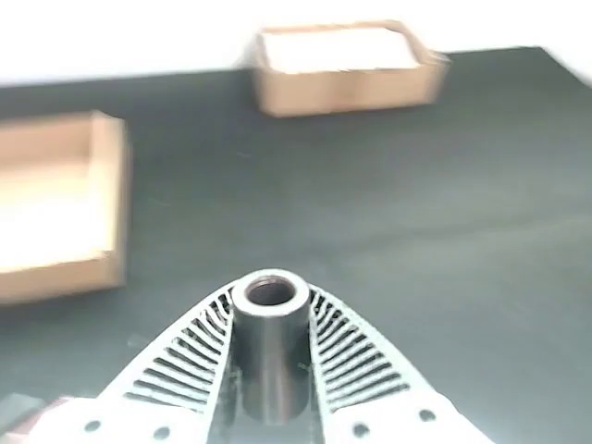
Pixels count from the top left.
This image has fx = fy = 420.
Distance from the surface at <491, 390> to the dark grey metal sleeve located at <270, 371>? A rough figure will do. Use a full sentence. From the dark grey metal sleeve located at <270, 371> to the surface at <491, 390> it is 22 cm.
Distance between the surface at <317, 268> and the surface at <554, 409> please
A rough figure will do. Use a full sentence. The distance separating the surface at <317, 268> and the surface at <554, 409> is roughly 18 cm.
How far apart are the surface at <407, 159> and the surface at <257, 187> in real space, point to point? A rough figure will do. Use a full sentence. distance from the surface at <407, 159> to the surface at <257, 187> is roughly 16 cm
Report the depth difference of the surface at <407, 159> with respect to the surface at <491, 390>. A rough figure will do. Use a full sentence. The surface at <407, 159> is farther from the camera than the surface at <491, 390> by 16 cm.
Find the distance between the dark grey metal sleeve located at <270, 371> and the camera. A rough figure will do. Use a full sentence. In camera coordinates, the dark grey metal sleeve located at <270, 371> has a depth of 11 cm.
Need to know how much deeper the surface at <257, 187> is than the surface at <554, 409>. A rough figure will do. Use a full sentence. The range offset of the surface at <257, 187> beyond the surface at <554, 409> is 15 cm.
distance the surface at <62, 127> and the surface at <289, 100>
A rough figure will do. Use a full sentence. The actual distance between the surface at <62, 127> and the surface at <289, 100> is close to 24 cm.
